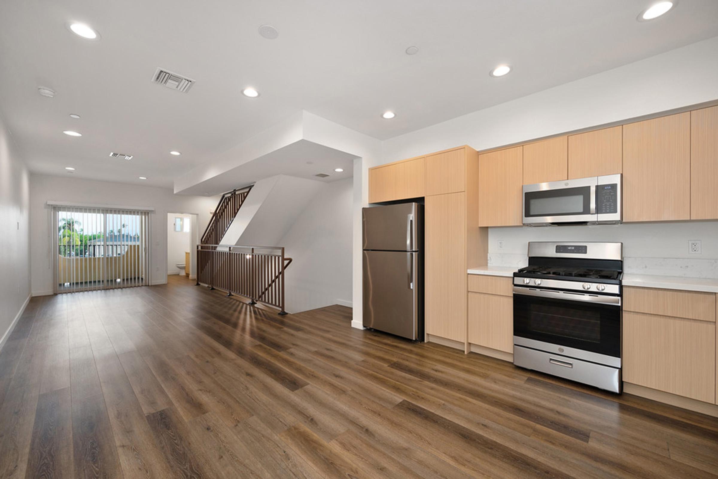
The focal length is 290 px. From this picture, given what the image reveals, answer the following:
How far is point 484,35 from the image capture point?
7.18 feet

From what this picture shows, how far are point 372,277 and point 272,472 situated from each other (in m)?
2.57

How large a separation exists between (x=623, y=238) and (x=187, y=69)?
4.26 meters

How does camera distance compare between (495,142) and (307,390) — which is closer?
(307,390)

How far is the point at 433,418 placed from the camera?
6.78 feet

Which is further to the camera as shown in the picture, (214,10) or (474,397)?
(474,397)

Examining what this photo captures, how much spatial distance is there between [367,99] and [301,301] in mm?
5068

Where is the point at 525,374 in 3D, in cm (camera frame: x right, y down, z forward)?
(155, 126, 274)

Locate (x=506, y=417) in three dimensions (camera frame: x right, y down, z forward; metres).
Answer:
(1.04, 1.25, 2.08)

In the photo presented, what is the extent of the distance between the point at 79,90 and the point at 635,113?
16.9 feet

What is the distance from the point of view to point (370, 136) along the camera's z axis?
14.0 ft

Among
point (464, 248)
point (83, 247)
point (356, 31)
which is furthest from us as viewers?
point (83, 247)

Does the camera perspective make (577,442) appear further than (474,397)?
No

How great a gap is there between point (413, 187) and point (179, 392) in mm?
3168

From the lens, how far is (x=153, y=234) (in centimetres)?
823

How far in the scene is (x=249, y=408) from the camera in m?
2.18

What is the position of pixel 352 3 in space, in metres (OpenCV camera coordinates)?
(-0.04, -1.53, 1.91)

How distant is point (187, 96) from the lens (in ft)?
10.1

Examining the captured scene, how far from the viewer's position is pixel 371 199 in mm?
4191

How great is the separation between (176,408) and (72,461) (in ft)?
1.91

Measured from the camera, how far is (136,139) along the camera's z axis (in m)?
4.36

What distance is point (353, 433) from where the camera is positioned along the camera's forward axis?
1901 mm

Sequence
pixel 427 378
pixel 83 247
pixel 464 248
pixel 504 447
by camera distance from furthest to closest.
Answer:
pixel 83 247 → pixel 464 248 → pixel 427 378 → pixel 504 447
